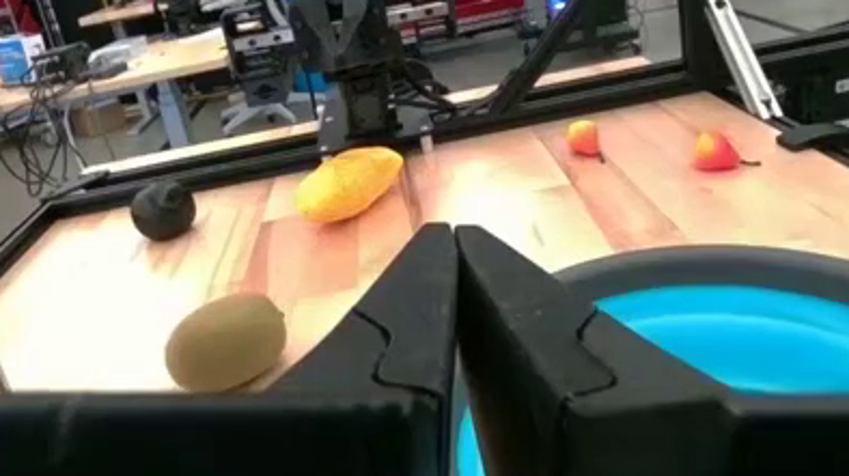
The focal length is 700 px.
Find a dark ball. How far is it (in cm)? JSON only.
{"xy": [162, 205], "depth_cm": 64.7}
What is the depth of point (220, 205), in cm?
70.7
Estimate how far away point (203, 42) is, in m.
2.329
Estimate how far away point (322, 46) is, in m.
0.527
